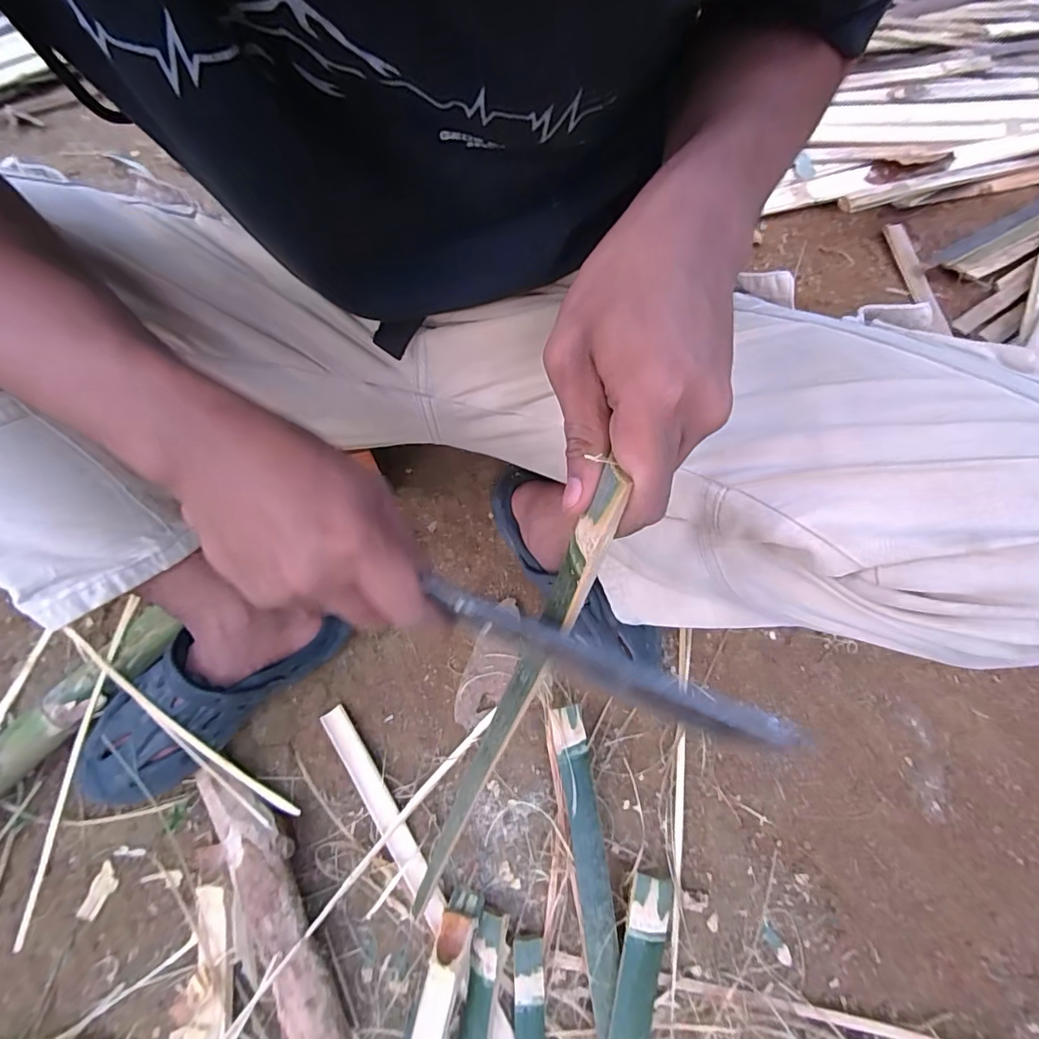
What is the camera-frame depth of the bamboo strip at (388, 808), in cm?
50.2
